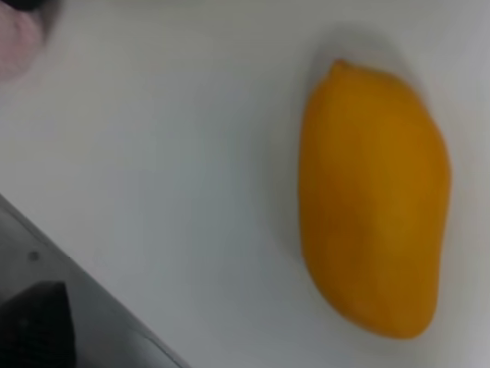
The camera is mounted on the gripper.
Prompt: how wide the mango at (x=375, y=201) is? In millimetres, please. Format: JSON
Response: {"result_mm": 69}

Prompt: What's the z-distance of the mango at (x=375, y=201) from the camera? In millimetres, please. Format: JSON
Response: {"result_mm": 231}

